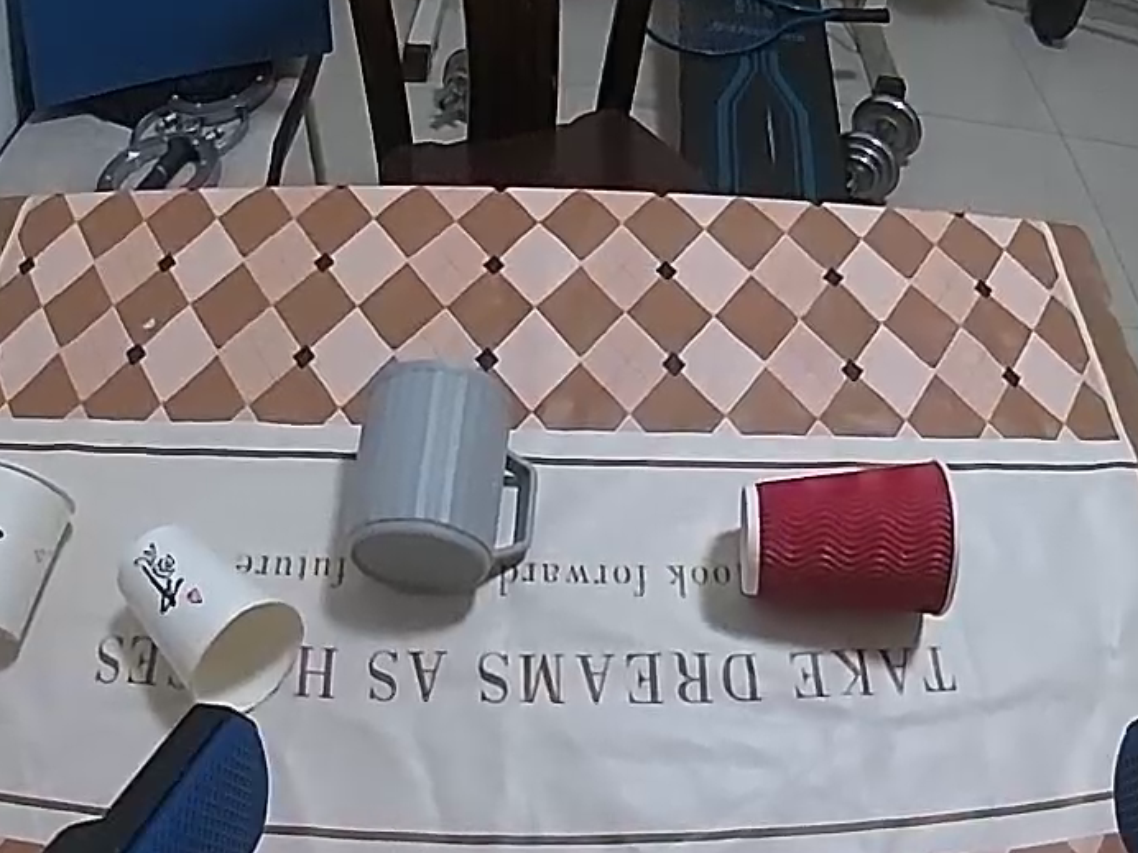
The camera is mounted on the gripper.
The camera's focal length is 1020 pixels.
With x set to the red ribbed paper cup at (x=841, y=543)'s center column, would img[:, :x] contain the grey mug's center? Yes
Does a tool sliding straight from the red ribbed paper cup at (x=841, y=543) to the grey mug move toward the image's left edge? Yes
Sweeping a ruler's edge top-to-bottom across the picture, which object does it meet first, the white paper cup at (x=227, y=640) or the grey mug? The grey mug
